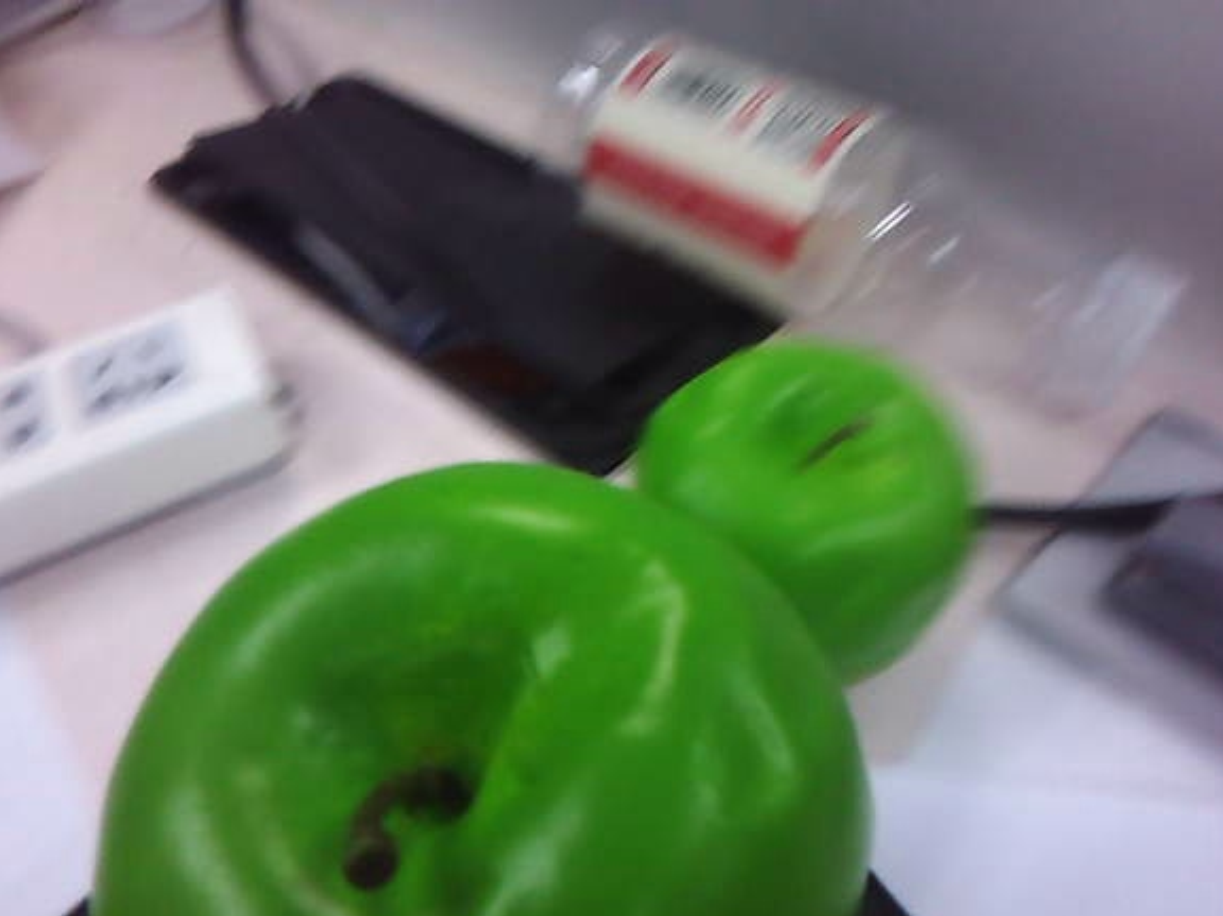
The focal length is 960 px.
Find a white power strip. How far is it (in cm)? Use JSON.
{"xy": [26, 461], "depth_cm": 27.2}
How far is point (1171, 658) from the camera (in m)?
0.239
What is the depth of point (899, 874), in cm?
21.7
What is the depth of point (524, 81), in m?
0.438
